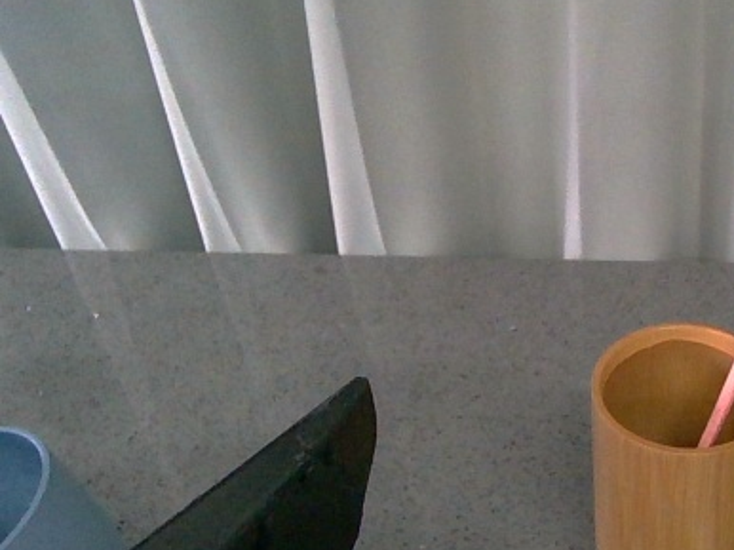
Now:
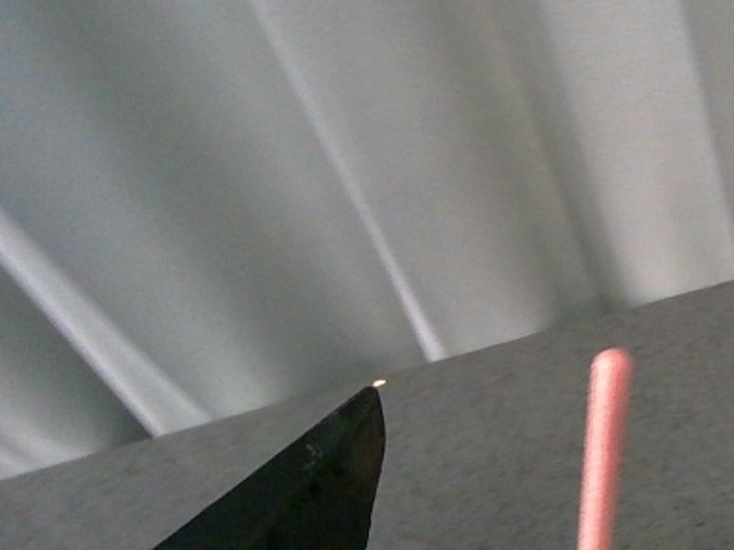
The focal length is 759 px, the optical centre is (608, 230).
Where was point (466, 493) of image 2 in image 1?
[589, 344]
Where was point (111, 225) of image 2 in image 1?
[393, 74]
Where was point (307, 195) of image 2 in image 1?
[526, 100]
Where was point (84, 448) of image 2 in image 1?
[279, 248]
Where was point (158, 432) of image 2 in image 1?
[338, 253]
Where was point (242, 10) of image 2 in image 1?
out of view
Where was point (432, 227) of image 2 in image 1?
[614, 149]
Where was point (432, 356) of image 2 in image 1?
[567, 257]
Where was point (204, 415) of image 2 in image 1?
[380, 249]
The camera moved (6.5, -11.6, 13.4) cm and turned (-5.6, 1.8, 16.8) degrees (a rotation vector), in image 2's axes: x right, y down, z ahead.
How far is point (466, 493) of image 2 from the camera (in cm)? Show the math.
Match in image 1: (589, 344)
Lens distortion: small
With the camera's turn undone = (589, 344) rotated by (5.6, -1.8, -16.8) degrees = (588, 274)
Parallax in y = 274 - 493 = -219 px
Pixels from centre = 274 - 230 = 44 px
Depth = (focal length * move down - pixels from centre * move ahead) / parallax = (759 * (-11.6) - 44 * 13.4) / (-219) = (-8804.4 - 589.6) / (-219) = -9394 / (-219) = 42.9 cm
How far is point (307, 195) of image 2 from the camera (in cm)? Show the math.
Match in image 1: (526, 100)
Lens distortion: small
With the camera's turn undone = (526, 100) rotated by (5.6, -1.8, -16.8) degrees = (454, 56)
Parallax in x = 454 - 307 = 147 px
Pixels from centre = 454 - 608 = -154 px
Depth = (focal length * move right - pixels from centre * move ahead) / parallax = (759 * 6.5 - (-154) * 13.4) / 147 = (4933.5 - (-2063.6)) / 147 = 6997.1 / 147 = 47.6 cm
